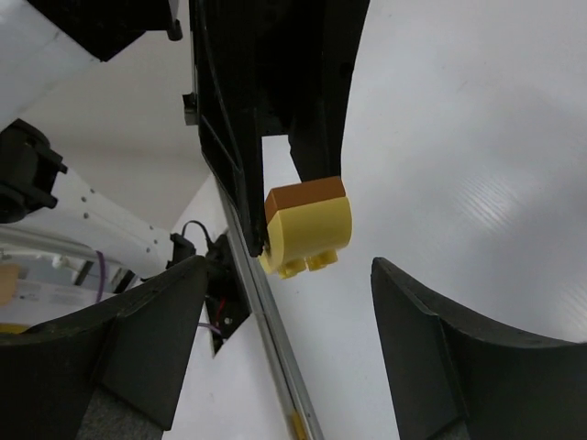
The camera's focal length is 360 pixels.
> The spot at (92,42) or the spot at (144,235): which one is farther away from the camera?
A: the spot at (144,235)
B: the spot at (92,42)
A
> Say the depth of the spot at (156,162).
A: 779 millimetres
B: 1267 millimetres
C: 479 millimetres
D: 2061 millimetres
A
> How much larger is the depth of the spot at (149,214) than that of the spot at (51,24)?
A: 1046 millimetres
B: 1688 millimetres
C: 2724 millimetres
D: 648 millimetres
D
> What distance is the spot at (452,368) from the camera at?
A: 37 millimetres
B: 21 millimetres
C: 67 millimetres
C
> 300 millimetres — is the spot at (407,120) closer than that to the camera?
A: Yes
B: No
B
